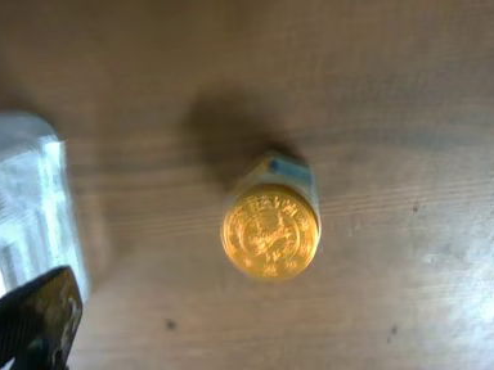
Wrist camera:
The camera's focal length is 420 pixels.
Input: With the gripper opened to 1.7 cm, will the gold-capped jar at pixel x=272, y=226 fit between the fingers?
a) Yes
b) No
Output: b)
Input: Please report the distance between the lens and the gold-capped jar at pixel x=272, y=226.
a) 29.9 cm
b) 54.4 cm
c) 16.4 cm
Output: c)
